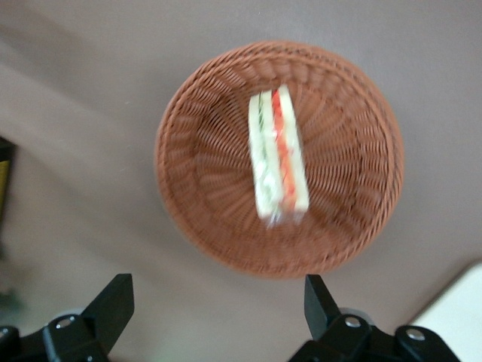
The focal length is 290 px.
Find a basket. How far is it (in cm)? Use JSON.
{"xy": [350, 136], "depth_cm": 35.7}
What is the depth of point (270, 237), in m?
0.42
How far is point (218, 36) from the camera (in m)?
0.35
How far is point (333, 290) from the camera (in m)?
0.45
